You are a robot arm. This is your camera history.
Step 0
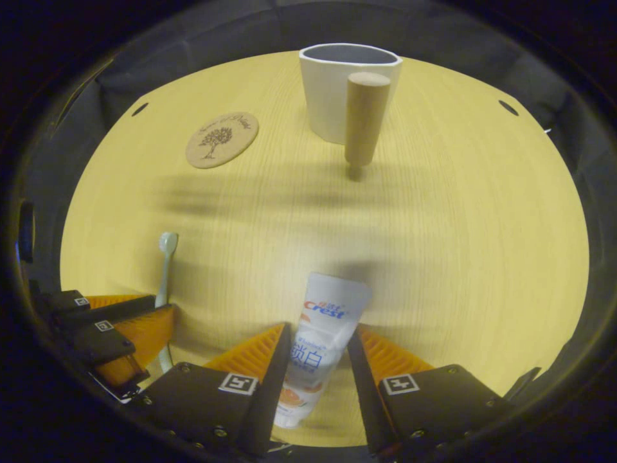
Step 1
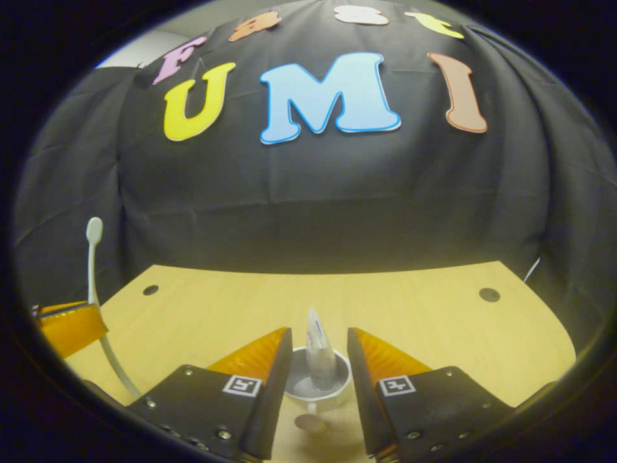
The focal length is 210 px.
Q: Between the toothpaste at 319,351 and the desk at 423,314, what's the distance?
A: A straight line from the toothpaste at 319,351 to the desk at 423,314 would be 253 millimetres long.
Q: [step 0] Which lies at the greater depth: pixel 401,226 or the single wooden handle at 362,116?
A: Between pixel 401,226 and the single wooden handle at 362,116, the one lying at greater depth is pixel 401,226.
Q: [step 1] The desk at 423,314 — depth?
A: Relative to the camera, the desk at 423,314 sits at a depth of 287 millimetres.
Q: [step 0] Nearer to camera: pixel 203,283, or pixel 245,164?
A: Between pixel 245,164 and pixel 203,283, the nearer to the camera turns out to be pixel 203,283.
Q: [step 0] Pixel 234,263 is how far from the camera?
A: Pixel 234,263 sits 159 millimetres from the camera.
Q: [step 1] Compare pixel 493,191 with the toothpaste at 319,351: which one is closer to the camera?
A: For pixel 493,191 versus the toothpaste at 319,351, closer to the camera is the toothpaste at 319,351.
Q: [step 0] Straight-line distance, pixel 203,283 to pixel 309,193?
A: Straight-line distance, pixel 203,283 to pixel 309,193: 126 millimetres.
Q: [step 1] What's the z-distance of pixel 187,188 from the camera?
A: From where the picture was taken, pixel 187,188 is about 576 millimetres away.
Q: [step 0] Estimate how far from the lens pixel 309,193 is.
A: From where the picture was taken, pixel 309,193 is about 166 millimetres away.
